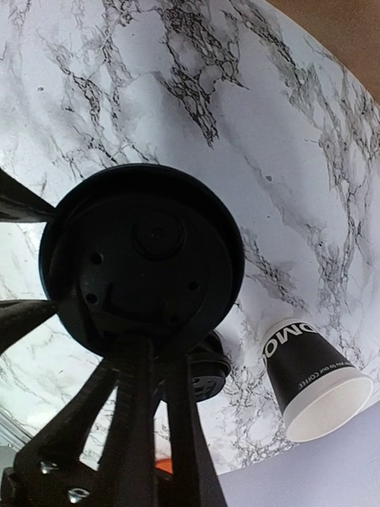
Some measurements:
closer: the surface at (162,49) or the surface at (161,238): the surface at (161,238)
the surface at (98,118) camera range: 17.6 centimetres
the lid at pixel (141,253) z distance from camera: 9.8 centimetres
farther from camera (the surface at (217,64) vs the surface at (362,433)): the surface at (362,433)
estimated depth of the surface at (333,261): 25.1 centimetres
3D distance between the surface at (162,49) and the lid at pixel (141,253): 16.9 centimetres
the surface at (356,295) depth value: 27.4 centimetres
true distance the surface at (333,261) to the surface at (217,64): 21.7 centimetres
